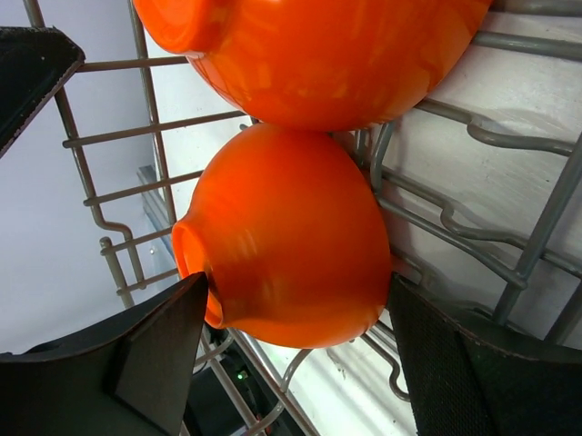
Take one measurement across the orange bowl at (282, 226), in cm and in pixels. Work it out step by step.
Physical span ≈ 7.7 cm
Edge pixels: (181, 220), (388, 252)
Span in pixels = √((388 − 181)² + (252 − 220)²) = 209 px
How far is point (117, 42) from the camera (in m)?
0.342
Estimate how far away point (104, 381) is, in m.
0.069
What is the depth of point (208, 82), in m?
0.108
